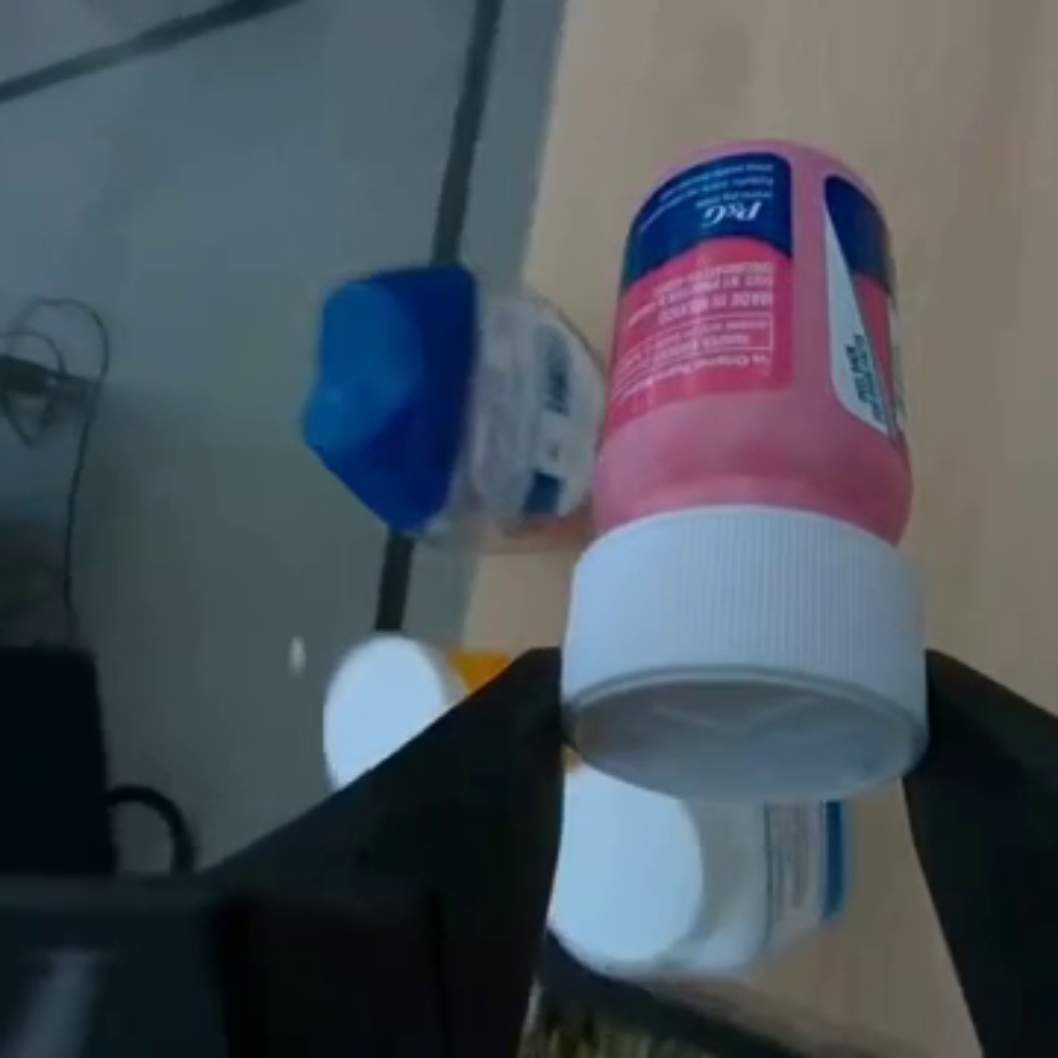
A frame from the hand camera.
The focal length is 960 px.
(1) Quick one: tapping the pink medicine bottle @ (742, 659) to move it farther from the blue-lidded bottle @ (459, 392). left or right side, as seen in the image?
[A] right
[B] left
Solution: [B]
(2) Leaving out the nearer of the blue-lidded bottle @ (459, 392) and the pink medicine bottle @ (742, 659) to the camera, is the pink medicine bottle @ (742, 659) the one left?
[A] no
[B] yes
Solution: [A]
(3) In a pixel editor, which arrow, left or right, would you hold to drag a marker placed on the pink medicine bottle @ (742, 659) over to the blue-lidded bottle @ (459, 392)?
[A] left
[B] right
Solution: [A]
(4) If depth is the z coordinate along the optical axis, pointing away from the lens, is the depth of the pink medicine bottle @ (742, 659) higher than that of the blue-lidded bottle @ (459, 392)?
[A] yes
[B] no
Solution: [B]
